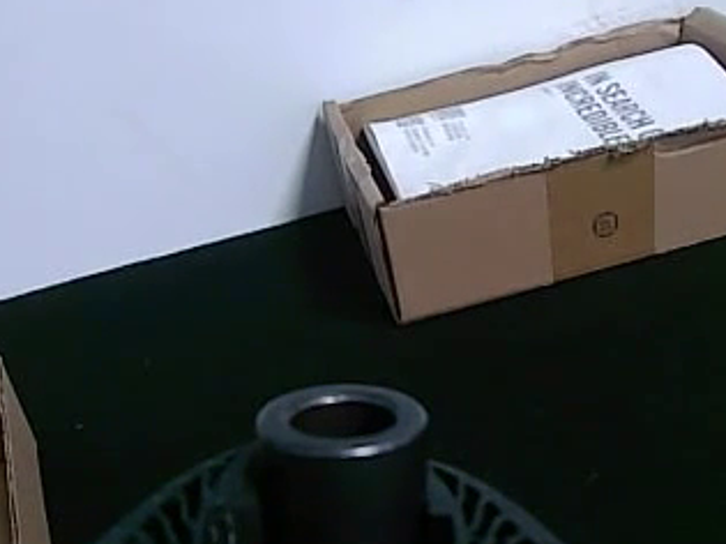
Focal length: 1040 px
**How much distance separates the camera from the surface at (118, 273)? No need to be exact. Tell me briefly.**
473 mm from the camera.

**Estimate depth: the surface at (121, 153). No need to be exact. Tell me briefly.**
Roughly 446 mm.

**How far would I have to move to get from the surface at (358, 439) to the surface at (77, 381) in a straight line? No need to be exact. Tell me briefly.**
Looks like 310 mm.

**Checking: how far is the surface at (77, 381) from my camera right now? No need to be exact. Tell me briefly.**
The surface at (77, 381) sits about 407 mm away.

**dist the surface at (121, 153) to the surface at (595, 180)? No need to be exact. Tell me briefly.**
Just about 199 mm.

